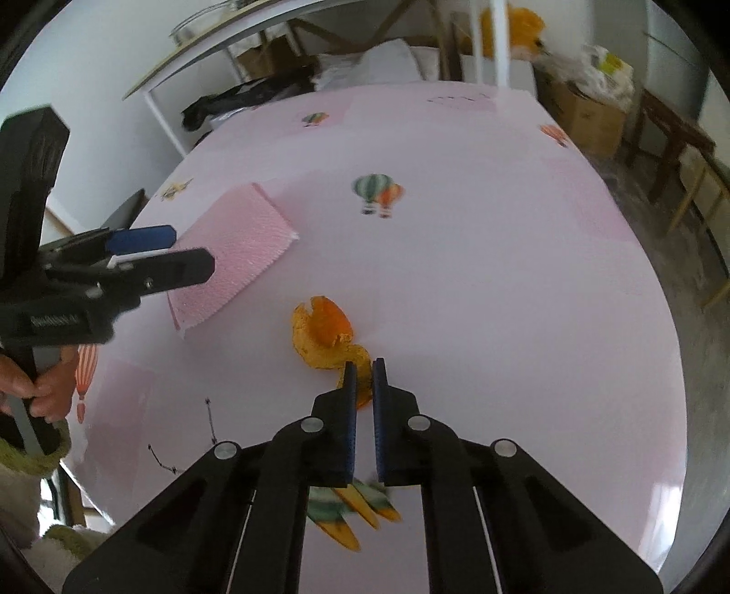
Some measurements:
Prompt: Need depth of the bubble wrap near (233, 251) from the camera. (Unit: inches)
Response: 7.2 in.

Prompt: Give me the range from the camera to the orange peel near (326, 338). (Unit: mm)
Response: 133 mm.

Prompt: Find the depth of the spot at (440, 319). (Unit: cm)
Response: 12.8 cm.

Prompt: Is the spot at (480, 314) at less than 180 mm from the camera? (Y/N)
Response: Y.

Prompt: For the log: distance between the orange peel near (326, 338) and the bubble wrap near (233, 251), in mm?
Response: 105 mm.

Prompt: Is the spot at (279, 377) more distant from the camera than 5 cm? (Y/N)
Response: Y.

